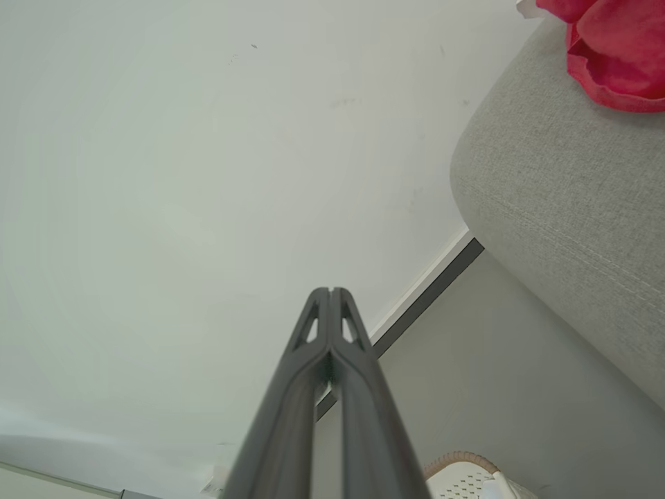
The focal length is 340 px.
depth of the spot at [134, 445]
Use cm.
88.6 cm
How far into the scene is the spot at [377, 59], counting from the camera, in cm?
57.8 cm
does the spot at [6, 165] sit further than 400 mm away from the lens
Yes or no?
Yes
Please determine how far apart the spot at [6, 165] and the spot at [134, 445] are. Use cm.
75.5 cm
